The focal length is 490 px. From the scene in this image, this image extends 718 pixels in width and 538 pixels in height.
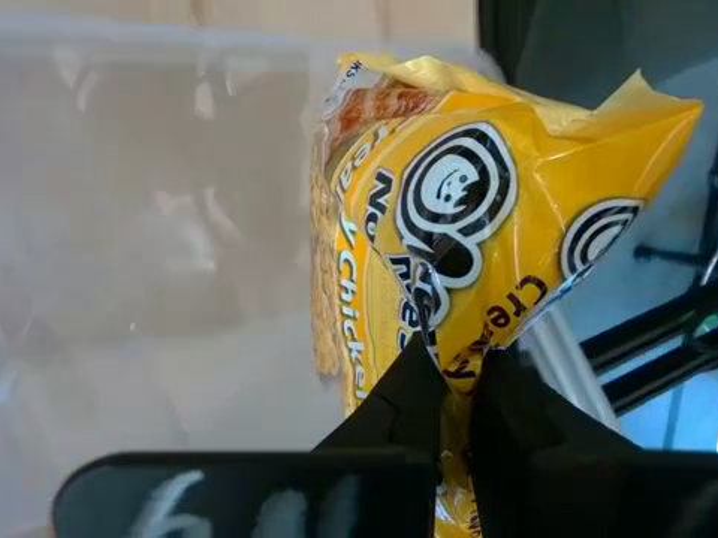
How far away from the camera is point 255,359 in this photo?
0.252 meters

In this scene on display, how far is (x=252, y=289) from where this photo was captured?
23.8 centimetres

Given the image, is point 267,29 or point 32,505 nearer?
point 267,29

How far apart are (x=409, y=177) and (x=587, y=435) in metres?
0.055

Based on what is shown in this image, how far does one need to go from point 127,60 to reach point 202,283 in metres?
0.094

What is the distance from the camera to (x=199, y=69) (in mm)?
197

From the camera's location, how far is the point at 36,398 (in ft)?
0.723

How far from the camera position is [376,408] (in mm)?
69

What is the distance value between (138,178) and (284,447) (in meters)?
0.163

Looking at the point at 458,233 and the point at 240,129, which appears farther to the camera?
the point at 240,129

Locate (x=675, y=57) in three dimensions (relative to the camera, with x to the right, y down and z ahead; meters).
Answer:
(0.303, -0.204, 0.434)

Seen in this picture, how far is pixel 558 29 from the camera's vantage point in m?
0.257

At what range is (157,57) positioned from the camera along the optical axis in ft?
0.625

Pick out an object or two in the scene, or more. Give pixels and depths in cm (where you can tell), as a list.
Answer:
- clear tub [108,224]
- yellow packet [488,254]: 8.1 cm

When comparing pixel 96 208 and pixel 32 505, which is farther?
pixel 32 505

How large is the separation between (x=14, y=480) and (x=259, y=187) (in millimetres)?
171

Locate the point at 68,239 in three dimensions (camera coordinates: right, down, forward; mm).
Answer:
(-114, -11, 203)

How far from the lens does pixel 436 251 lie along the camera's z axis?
0.281ft
